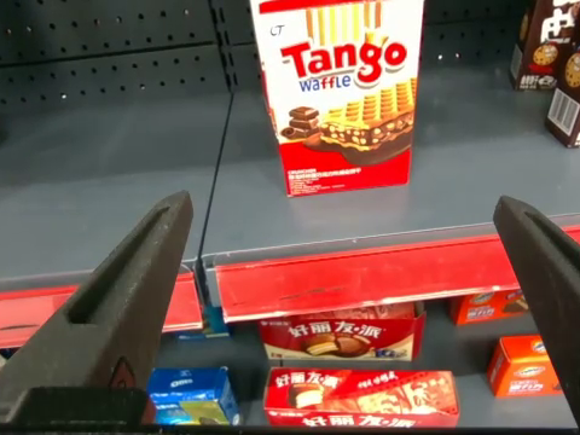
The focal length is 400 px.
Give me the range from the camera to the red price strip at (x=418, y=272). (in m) Approximately 0.262m.
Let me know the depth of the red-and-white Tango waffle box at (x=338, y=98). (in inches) Approximately 10.5in.
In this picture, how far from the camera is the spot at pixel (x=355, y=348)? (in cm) Approximately 60.8cm.
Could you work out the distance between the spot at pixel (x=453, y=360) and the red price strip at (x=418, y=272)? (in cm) Approximately 42.6cm.
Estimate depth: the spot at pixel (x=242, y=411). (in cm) Approximately 58.7cm.
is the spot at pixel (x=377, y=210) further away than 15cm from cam Yes.
